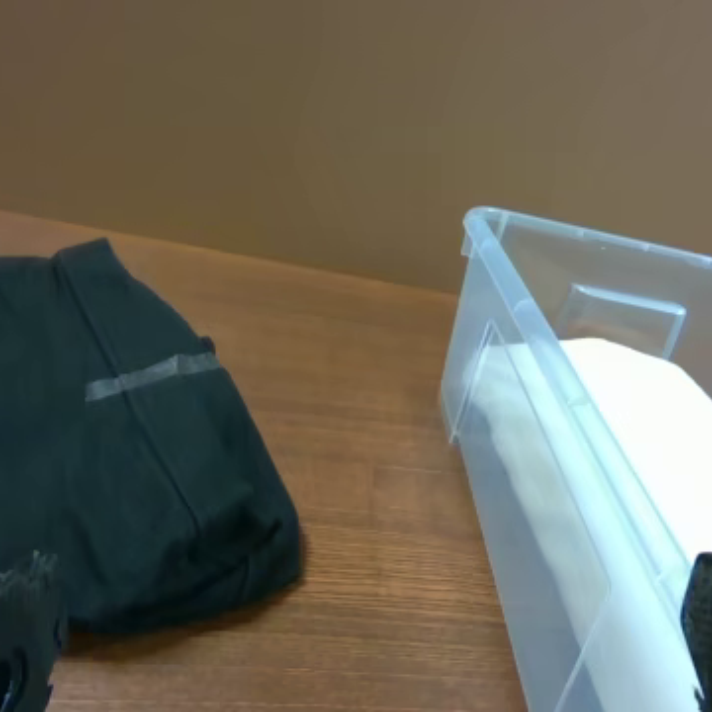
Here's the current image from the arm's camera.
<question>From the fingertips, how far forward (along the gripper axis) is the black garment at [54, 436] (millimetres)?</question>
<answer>Approximately 173 millimetres.</answer>
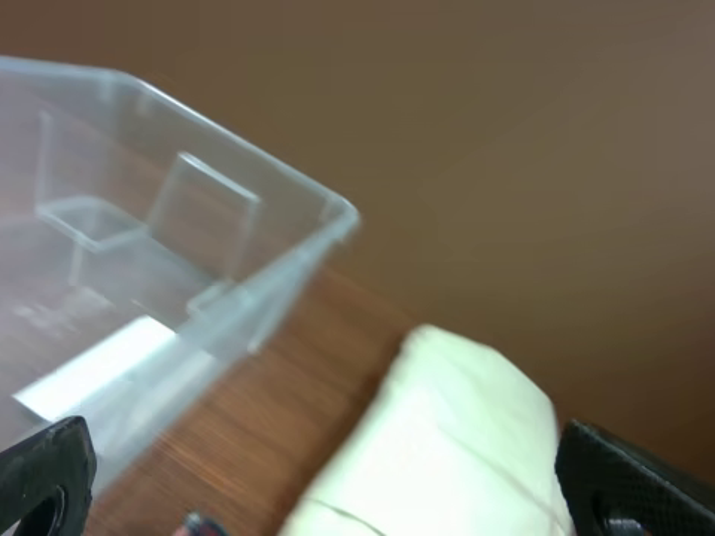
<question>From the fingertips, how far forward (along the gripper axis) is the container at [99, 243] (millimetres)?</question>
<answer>Approximately 332 millimetres.</answer>
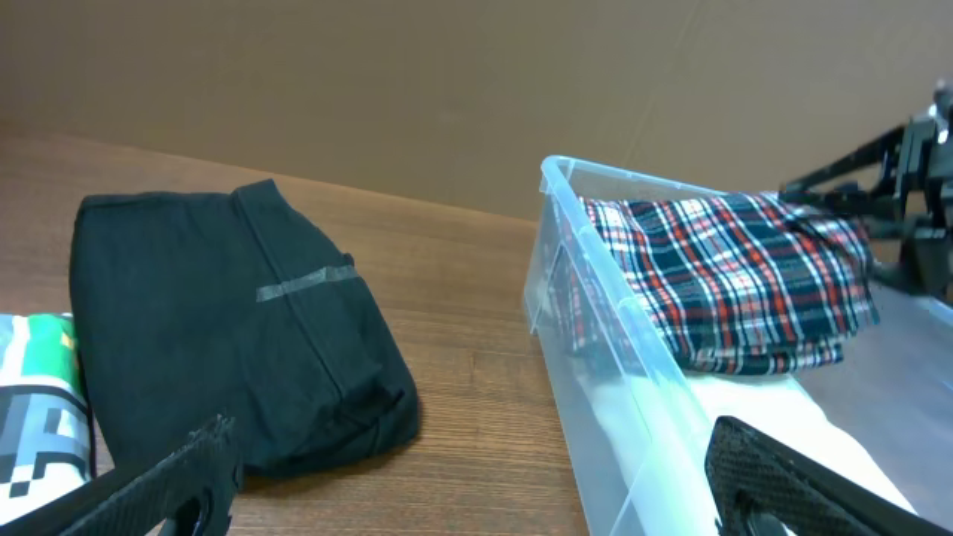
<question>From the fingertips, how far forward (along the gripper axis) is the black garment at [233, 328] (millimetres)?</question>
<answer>Approximately 173 millimetres.</answer>
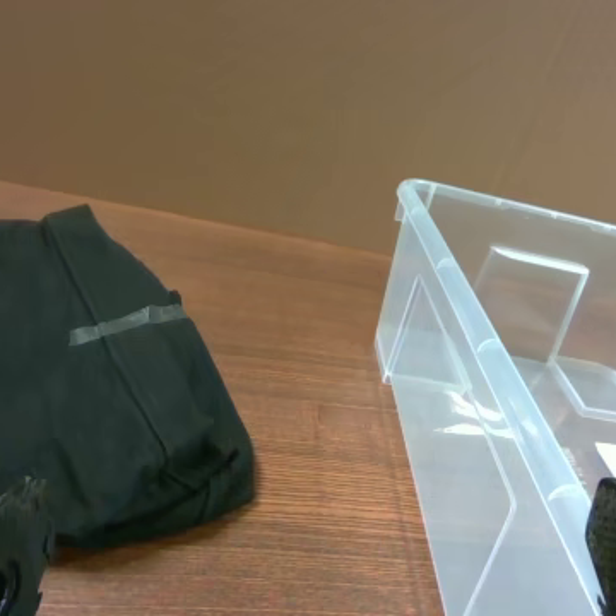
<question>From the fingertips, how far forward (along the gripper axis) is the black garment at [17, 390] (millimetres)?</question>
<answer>Approximately 161 millimetres.</answer>
